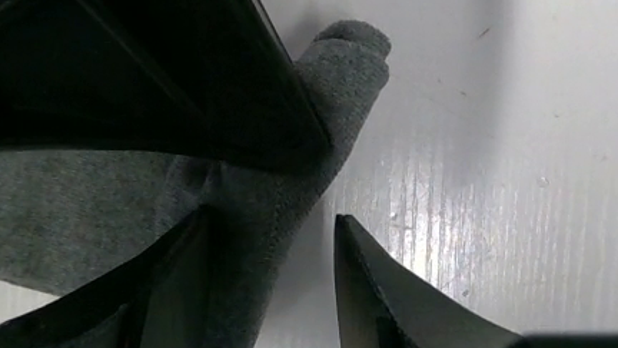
> Is the plain grey fabric sock near <35, 219> beyond where the jaws end up after a 3 cm advance along their pointing direction?
no
> does the gripper need to shift left to line up with the plain grey fabric sock near <35, 219>
yes
